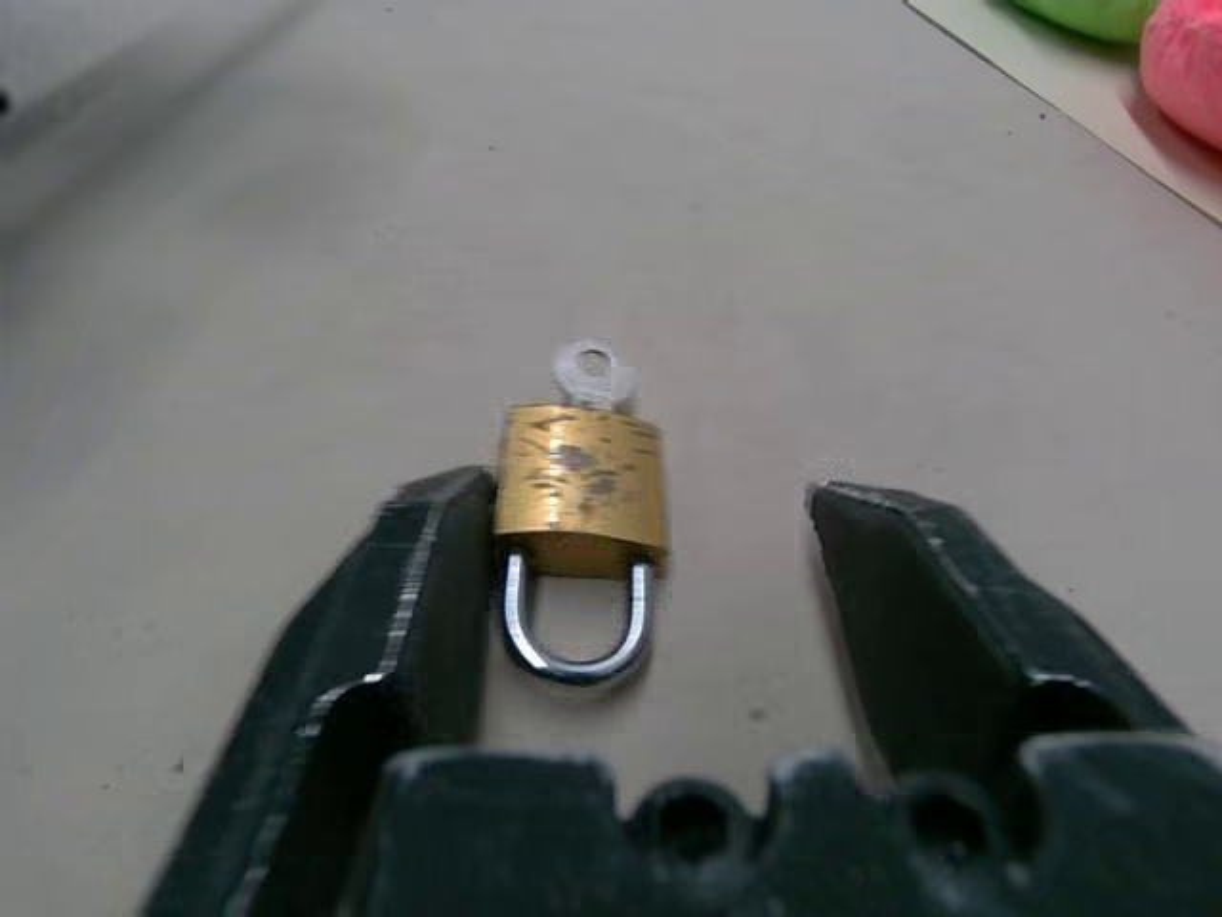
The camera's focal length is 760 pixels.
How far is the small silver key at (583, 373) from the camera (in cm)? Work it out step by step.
True size ≈ 1.5 cm
Edges: (552, 369), (637, 380)
Size in the image = sqrt((637 - 552)^2 + (380 - 369)^2) = 86 px
Distance from the camera = focal length * true size / size in the image = 760 * 1.5 / 86 = 13.3 cm
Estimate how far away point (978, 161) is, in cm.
20.6
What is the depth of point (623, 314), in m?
0.144
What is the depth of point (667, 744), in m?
0.092
